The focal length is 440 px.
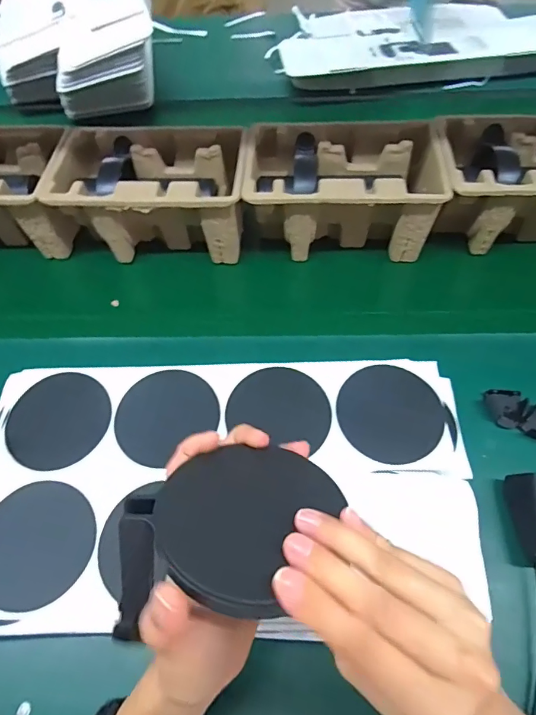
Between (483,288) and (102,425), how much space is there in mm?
496

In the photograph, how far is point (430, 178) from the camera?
53.2 centimetres

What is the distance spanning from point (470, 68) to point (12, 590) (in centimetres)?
97.2

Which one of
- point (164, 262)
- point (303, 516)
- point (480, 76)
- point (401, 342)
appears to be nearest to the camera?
point (303, 516)

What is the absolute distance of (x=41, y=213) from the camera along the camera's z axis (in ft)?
1.733

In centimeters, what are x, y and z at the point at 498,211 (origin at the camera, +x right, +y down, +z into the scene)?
(26.3, -16.6, 50.5)

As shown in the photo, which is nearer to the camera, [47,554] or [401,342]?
[47,554]

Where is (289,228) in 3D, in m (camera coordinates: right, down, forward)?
(0.025, -0.152, 0.524)

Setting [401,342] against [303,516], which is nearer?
[303,516]

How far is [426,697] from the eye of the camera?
6.66 inches

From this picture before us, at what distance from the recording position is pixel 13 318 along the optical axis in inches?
24.93

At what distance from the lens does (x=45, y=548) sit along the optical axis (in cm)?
34.7

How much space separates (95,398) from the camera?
1.356 feet

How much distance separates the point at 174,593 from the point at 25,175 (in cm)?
58.4

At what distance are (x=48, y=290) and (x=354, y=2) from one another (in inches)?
38.10

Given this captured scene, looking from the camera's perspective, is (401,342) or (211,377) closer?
(211,377)

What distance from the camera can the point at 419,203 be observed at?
1.567 ft

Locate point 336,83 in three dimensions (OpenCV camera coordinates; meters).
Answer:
(0.122, -0.485, 0.787)

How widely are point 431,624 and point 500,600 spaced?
0.820 ft

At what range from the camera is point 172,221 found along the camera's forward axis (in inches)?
22.12

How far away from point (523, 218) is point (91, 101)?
702mm

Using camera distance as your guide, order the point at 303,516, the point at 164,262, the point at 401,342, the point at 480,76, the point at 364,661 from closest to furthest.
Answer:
the point at 364,661, the point at 303,516, the point at 401,342, the point at 164,262, the point at 480,76

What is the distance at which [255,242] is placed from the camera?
0.601 metres
